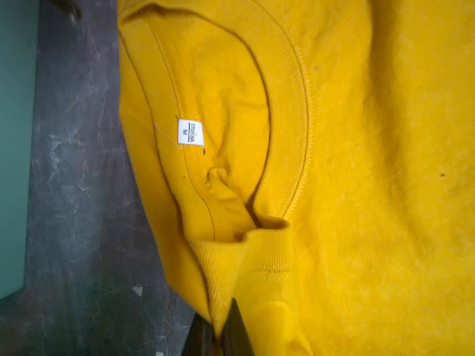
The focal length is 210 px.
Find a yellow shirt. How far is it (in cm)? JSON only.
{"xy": [341, 211], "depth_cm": 11.6}
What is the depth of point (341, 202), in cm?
11.6
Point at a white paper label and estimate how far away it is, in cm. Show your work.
Pixel: (191, 136)
Edges: (178, 131), (202, 133)
Span in pixels = √((202 - 178)² + (133 - 131)²) = 24 px
Physical span ≈ 1.5 cm
Depth = focal length · physical span / span in pixels = 210 · 1.5 / 24 = 13.1 cm
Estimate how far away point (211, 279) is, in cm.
8.1
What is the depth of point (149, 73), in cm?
12.8
